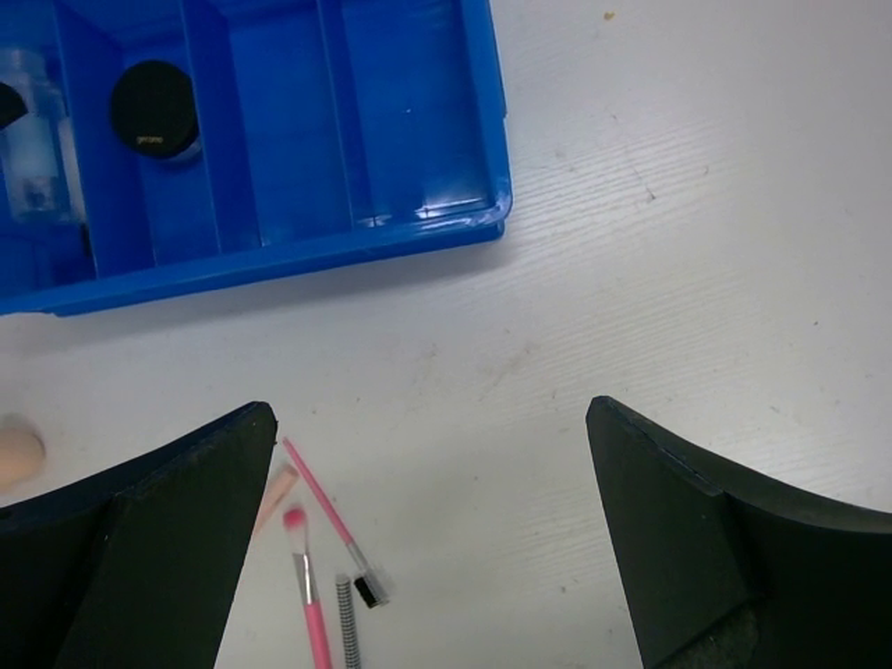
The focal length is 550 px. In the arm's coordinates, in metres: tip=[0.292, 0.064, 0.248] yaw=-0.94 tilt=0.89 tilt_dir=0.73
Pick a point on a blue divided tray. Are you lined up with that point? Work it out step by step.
Blue divided tray: pixel (351, 114)
Where the gripper would land if it went straight down: (483, 371)
Offset right in the picture ≈ -0.082 m
Offset up in the picture ≈ 0.170 m
Picture right, in the arm's axes = (cos(yaw), sin(yaw)) = (cos(-0.94), sin(-0.94)) = (0.590, -0.808)
Picture up, in the arm's axes = (-sin(yaw), cos(yaw)) = (0.808, 0.590)
Move = offset right × picture right + offset up × picture up = -0.082 × (0.590, -0.808) + 0.170 × (0.808, 0.590) = (0.089, 0.167) m
Goal = tip + move = (0.292, 0.064) + (0.089, 0.167) = (0.381, 0.231) m
Distance to move = √(0.089² + 0.167²) = 0.189 m
Lined up (within 0.02 m)? 0.189 ≥ 0.02, so no
